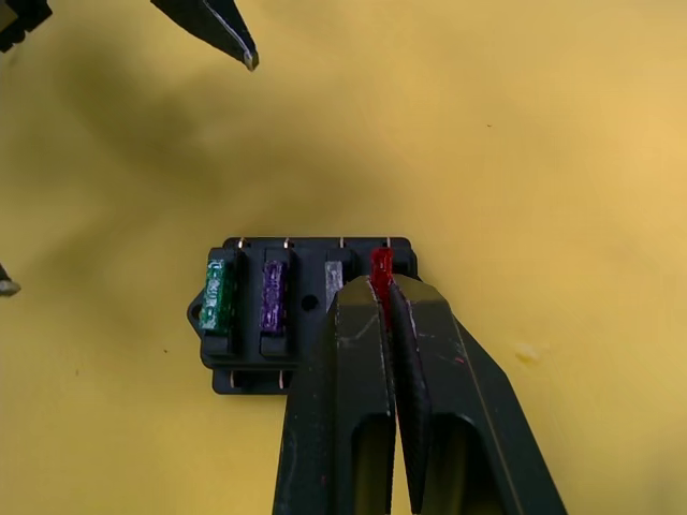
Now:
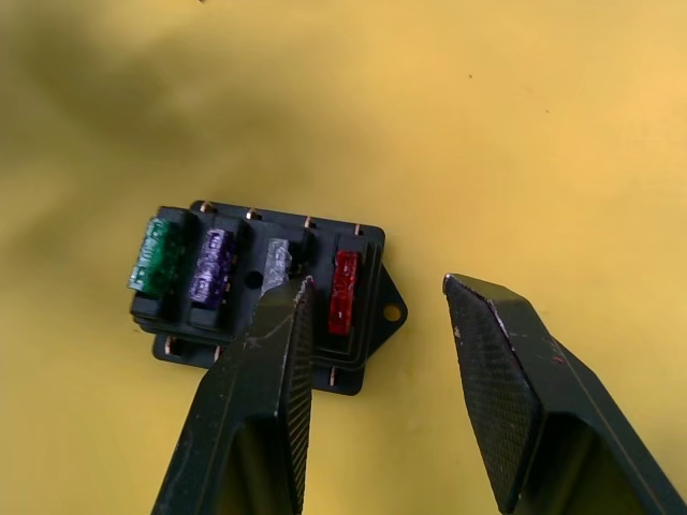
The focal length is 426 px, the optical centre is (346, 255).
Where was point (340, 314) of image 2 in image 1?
moved
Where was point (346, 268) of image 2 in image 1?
moved
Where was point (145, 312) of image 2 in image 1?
moved
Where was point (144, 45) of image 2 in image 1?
[178, 79]
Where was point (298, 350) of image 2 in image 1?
on the gripper
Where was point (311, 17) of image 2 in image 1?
[337, 63]
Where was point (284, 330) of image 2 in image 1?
on the gripper
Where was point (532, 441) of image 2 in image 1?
on the gripper
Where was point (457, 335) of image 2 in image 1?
on the gripper
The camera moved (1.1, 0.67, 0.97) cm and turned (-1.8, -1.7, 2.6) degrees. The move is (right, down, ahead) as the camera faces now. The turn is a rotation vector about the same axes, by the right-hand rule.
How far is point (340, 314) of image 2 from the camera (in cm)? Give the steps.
Same point in image 1: it moved, so can't triangulate
Estimated depth ≈ 11.7 cm
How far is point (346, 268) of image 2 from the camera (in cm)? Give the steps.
Same point in image 1: it moved, so can't triangulate
Estimated depth ≈ 11.9 cm
